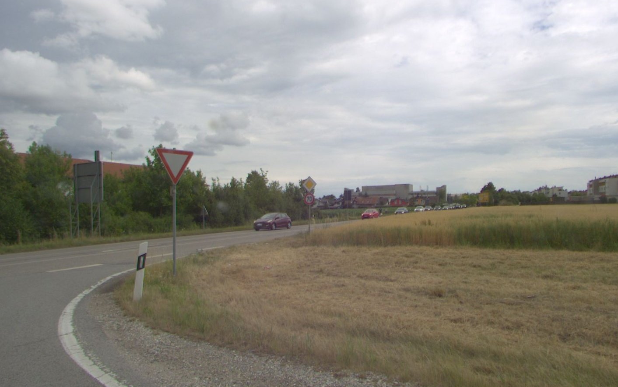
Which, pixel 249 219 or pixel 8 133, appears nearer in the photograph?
pixel 8 133

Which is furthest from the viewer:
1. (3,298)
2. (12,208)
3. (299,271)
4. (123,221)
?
(123,221)

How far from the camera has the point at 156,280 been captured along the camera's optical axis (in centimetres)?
878

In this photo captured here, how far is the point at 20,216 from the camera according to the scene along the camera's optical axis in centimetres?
2829

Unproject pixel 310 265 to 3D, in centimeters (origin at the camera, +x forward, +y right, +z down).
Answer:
(1144, 6, 185)

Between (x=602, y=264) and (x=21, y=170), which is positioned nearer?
(x=602, y=264)

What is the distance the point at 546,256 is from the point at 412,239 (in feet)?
17.2

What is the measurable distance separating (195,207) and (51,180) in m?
13.9

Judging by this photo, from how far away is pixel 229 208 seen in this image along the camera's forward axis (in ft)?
163

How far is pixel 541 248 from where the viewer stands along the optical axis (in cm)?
1486

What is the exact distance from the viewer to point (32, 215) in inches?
1181

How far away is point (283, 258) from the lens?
13.0m

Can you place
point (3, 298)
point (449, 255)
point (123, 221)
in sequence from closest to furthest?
point (3, 298) → point (449, 255) → point (123, 221)

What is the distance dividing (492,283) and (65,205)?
106 ft

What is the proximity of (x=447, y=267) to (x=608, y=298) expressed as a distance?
4.00 m

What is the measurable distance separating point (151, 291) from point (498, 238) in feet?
42.3

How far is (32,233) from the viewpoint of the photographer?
29854 mm

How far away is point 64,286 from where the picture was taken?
9010 millimetres

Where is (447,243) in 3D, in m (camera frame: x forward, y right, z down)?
(15.93, 5.24, 1.82)

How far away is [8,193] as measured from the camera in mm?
28848

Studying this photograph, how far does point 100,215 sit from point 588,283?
3381cm

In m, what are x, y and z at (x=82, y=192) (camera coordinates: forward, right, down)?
(27.87, -14.42, -0.02)

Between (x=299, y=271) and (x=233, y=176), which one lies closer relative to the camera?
(x=299, y=271)
